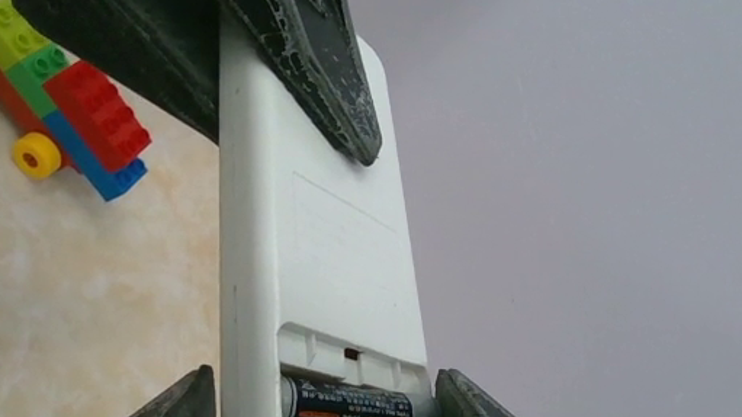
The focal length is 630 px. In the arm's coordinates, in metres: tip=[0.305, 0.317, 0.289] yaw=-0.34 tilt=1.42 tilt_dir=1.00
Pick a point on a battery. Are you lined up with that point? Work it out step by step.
Battery: at (324, 406)
Spot straight below the gripper: (323, 387)
Gap right in the image ≈ -0.026 m
Gap up in the image ≈ -0.013 m
Image right, in the arm's axes = (cos(yaw), sin(yaw)) = (cos(-0.34), sin(-0.34)) = (0.943, -0.333)
Image up, in the arm's axes = (-sin(yaw), cos(yaw)) = (0.333, 0.943)
Move = gap right × image right + gap up × image up = -0.026 × (0.943, -0.333) + (-0.013) × (0.333, 0.943) = (-0.029, -0.004) m
Target = tip + move = (0.305, 0.317) + (-0.029, -0.004) = (0.276, 0.313) m
Length of the move = √((-0.029)² + (-0.004)²) = 0.029 m
Lined up (within 0.02 m)? 0.029 ≥ 0.02, so no
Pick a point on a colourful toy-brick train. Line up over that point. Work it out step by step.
Colourful toy-brick train: at (84, 135)
Spot straight below the gripper: (323, 387)
Gap right in the image ≈ 0.054 m (measured parallel to the ground, though from here the point appears left of the landing spot)
Gap up in the image ≈ 0.209 m
Image right, in the arm's axes = (cos(yaw), sin(yaw)) = (cos(-0.34), sin(-0.34)) = (0.943, -0.333)
Image up, in the arm's axes = (-sin(yaw), cos(yaw)) = (0.333, 0.943)
Move = gap right × image right + gap up × image up = 0.054 × (0.943, -0.333) + 0.209 × (0.333, 0.943) = (0.121, 0.179) m
Target = tip + move = (0.305, 0.317) + (0.121, 0.179) = (0.426, 0.496) m
Length of the move = √(0.121² + 0.179²) = 0.216 m
Lined up before moving (within 0.02 m)? 0.216 ≥ 0.02, so no
